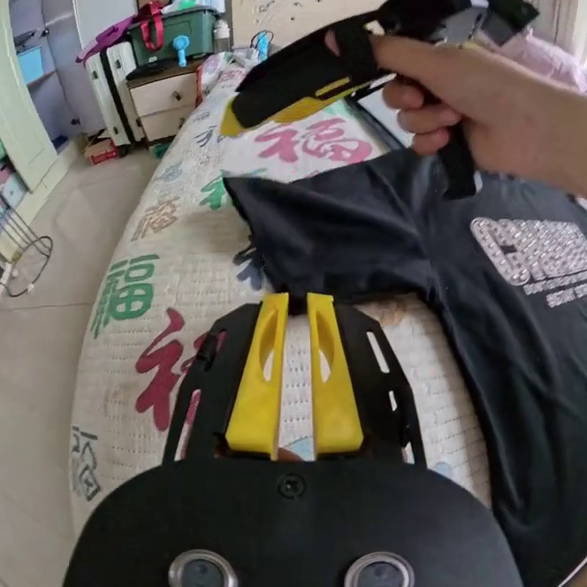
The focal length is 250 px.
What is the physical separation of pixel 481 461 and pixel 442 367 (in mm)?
104

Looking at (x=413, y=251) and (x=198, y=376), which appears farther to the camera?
(x=413, y=251)

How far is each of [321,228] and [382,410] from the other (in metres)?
0.25

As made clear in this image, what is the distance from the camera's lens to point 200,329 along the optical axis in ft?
0.76

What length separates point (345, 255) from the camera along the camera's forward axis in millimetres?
270

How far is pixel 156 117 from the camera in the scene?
110.5 centimetres

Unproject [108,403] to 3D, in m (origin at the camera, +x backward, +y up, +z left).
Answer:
(-0.189, -0.107, 0.181)

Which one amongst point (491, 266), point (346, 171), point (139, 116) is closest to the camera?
point (491, 266)

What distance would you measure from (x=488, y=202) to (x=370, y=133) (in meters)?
0.29

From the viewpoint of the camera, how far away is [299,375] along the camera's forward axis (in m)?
0.21

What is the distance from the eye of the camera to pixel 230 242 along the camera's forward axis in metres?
0.29

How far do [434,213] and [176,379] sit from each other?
37.0cm

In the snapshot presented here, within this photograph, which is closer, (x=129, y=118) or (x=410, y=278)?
(x=410, y=278)

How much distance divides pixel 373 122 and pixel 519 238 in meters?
0.40

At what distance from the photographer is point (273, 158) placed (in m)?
0.40

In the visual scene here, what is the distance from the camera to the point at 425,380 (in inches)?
7.98

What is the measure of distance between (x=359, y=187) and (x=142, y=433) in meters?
0.39

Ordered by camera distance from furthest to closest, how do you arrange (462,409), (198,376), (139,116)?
1. (139,116)
2. (462,409)
3. (198,376)

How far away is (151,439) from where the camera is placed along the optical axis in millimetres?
175

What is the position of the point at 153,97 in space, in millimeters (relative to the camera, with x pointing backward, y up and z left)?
(-994, 1086, 793)

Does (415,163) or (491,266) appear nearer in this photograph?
(491,266)

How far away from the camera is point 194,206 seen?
0.33 meters

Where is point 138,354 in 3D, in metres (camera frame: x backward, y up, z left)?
(-0.216, -0.060, 0.155)
